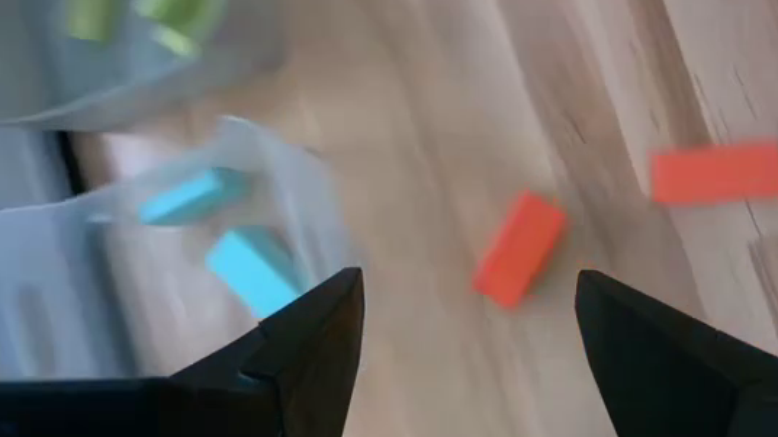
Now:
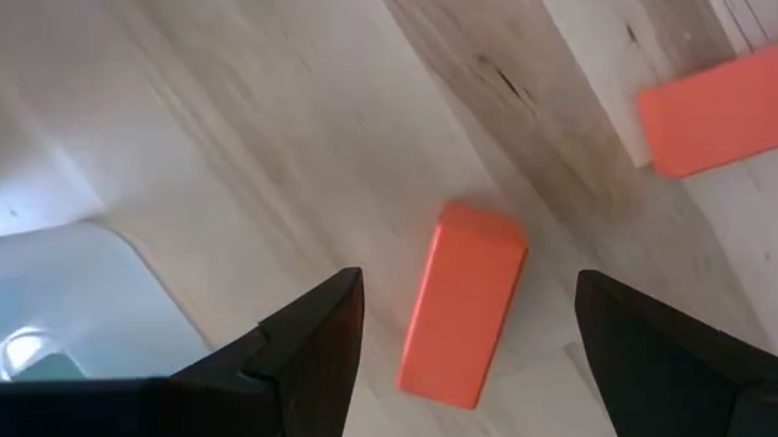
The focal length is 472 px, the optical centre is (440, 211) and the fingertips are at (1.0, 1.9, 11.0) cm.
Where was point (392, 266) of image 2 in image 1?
[482, 222]
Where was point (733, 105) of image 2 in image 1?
[705, 172]
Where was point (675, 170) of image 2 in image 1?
[665, 201]
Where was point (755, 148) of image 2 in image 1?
[714, 198]
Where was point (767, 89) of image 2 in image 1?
[725, 167]
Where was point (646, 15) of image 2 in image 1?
[665, 114]
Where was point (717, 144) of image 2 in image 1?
[692, 191]
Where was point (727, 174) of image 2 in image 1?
[697, 213]
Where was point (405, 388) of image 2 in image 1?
[477, 289]
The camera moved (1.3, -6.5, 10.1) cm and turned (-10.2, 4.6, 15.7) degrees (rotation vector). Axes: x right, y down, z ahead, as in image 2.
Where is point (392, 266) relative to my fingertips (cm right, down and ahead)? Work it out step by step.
In image 1: (482, 222)
Lens distortion: small
Without the rotation = (482, 222) rotated by (10.2, -4.6, -15.7) degrees = (435, 132)
Parallax in y = 132 - 266 = -134 px
Pixels from centre = 132 - 211 = -79 px
Depth = (focal length · move down - pixels from centre · move ahead) / parallax = (472 · (-6.5) - (-79) · 10.1) / (-134) = (-3068 - (-797.9)) / (-134) = -2270.1 / (-134) = 16.9 cm
Right of the camera = (x - centre x) · depth / focal length = (392 - 440) · 16.9 / 472 = -1.7 cm
Down from the camera = (y - centre y) · depth / focal length = (266 - 211) · 16.9 / 472 = 2.0 cm
From the fingertips = (right, down, depth) - fingertips = (-1.7, 2.0, 16.9) - (1.0, 1.9, 11.0) = (-2.7, 0.1, 5.9) cm
Is that point where the fingertips would close? no
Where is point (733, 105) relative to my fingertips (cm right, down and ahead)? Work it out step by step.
In image 1: (705, 172)
Lens distortion: small
Without the rotation = (705, 172) rotated by (10.2, -4.6, -15.7) degrees = (636, 23)
Parallax in x = 636 - 733 = -97 px
Pixels from centre = 636 - 440 = 196 px
Depth = (focal length · move right - pixels from centre · move ahead) / parallax = (472 · 1.3 - 196 · 10.1) / (-97) = (613.6 - 1979.6) / (-97) = -1366 / (-97) = 14.1 cm
Right of the camera ≈ 8.9 cm
Down from the camera ≈ -3.2 cm
From the fingertips = (right, down, depth) - fingertips = (8.9, -3.2, 14.1) - (1.0, 1.9, 11.0) = (7.9, -5.1, 3.1) cm
Is that point where the fingertips would close? no
